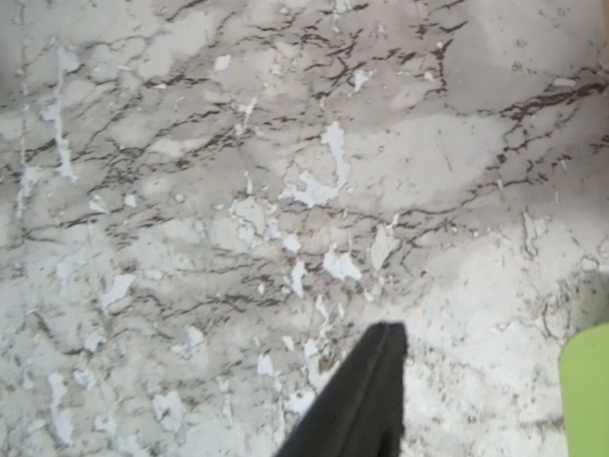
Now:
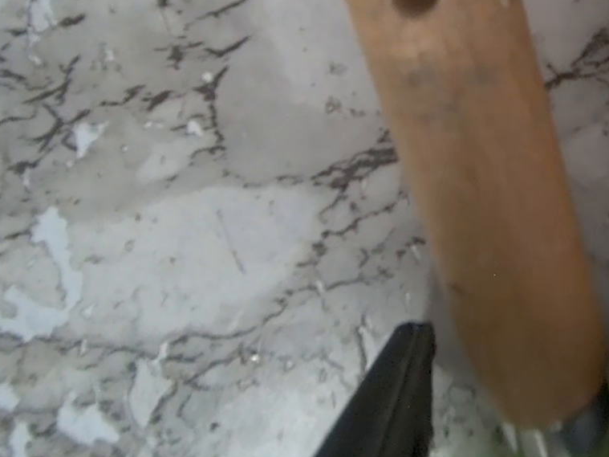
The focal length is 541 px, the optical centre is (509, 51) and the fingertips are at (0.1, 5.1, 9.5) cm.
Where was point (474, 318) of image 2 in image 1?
out of view
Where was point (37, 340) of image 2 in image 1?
[316, 206]
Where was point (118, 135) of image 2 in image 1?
[381, 78]
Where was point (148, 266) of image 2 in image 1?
[391, 163]
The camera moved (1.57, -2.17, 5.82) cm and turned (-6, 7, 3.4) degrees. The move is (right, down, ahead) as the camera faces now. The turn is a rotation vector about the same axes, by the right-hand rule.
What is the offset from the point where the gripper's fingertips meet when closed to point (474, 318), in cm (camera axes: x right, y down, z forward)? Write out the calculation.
Same point in image 1: out of view, so can't triangulate
Estimated depth ≈ 7.8 cm
Right of the camera ≈ -0.5 cm
Down from the camera ≈ 3.6 cm
From the fingertips = (right, down, depth) - fingertips = (-0.5, 3.6, 7.8) - (0.1, 5.1, 9.5) = (-0.6, -1.5, -1.7) cm
Would closing now pinch that exact spot? no
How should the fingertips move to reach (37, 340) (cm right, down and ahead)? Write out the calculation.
Same point in image 1: (316, 206)
Lens distortion: small
Corrected for the turn = (316, 206) rotated by (6, -7, -3.4) degrees = (252, 166)
Disparity in x = 252 - 37 = 215 px
Pixels from centre = 252 - 509 = -257 px
Depth = (focal length · move right - pixels from centre · move ahead) / disparity = (541 · 1.57 - (-257) · 5.82) / 215 = (849.37 - (-1495.74)) / 215 = 2345.11 / 215 = 10.9 cm
Right of the camera ≈ -9.6 cm
Down from the camera ≈ 5.4 cm
From the fingertips = (right, down, depth) - fingertips = (-9.6, 5.4, 10.9) - (0.1, 5.1, 9.5) = (-9.7, 0.3, 1.4) cm
Would closing now pinch that exact spot? no
